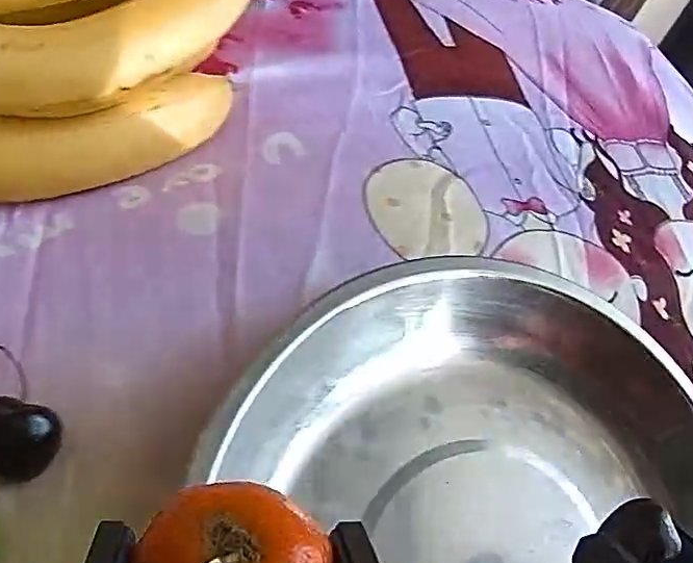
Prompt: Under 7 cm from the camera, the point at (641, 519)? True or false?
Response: False

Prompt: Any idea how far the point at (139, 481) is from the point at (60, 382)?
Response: About 4.4 cm apart.

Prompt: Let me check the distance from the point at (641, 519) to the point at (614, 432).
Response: Around 8.2 cm.

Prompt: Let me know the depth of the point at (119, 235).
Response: It's 23.5 cm away.

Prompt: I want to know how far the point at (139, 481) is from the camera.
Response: Close to 18.9 cm.

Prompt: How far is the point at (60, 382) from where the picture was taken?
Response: Approximately 19.8 cm.

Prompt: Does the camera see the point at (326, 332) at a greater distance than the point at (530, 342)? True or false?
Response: False

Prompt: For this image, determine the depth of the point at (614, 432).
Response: It's about 25.3 cm away.

